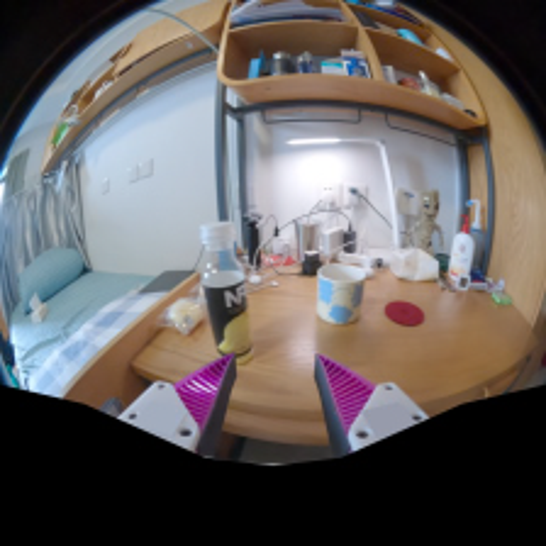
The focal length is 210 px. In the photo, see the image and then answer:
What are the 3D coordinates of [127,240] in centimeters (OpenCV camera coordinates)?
(-75.1, -16.3, 89.3)

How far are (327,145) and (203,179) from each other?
1.569ft

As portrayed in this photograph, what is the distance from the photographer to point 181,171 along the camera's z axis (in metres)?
0.740

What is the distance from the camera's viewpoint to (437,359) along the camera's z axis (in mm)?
247

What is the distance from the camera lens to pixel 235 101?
529mm

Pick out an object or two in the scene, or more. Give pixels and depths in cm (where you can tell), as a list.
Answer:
- bed (74,305)
- clear bottle (225,291)
- mug (342,296): 35.3 cm
- wooden desk (415,357): 26.7 cm

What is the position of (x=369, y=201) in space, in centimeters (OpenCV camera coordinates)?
(31.7, -23.7, 63.5)

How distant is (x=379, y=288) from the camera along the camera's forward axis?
1.613ft

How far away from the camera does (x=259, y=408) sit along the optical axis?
23.3 cm

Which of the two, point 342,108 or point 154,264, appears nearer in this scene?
point 342,108

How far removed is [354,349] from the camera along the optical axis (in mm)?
310

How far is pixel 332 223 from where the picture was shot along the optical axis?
68.2 cm

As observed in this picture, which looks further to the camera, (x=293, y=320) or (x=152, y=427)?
(x=293, y=320)

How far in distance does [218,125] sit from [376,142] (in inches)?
19.95

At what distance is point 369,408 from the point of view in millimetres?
70

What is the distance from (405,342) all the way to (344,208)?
1.594 feet

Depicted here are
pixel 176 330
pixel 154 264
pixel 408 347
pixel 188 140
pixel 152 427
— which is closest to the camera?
pixel 152 427

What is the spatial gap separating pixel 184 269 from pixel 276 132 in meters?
0.682
